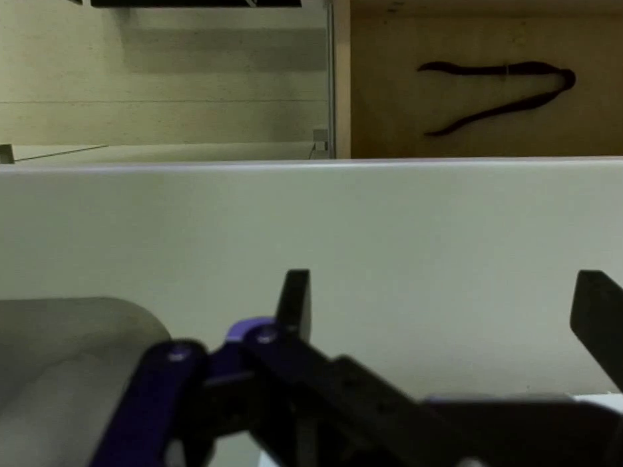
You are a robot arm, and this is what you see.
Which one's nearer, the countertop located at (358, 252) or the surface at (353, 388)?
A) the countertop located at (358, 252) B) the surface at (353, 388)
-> B
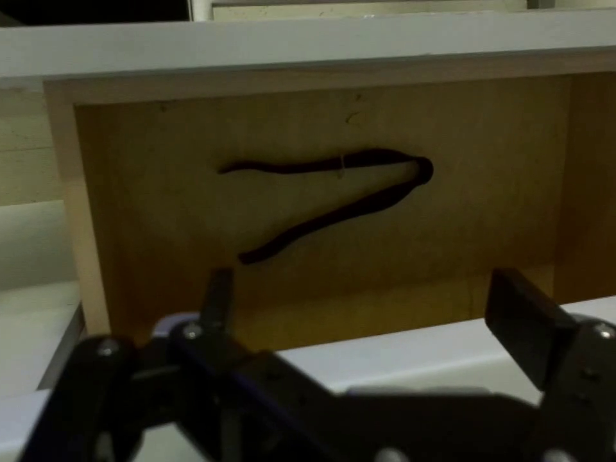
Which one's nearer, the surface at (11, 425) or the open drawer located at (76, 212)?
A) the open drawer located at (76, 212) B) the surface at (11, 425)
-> B
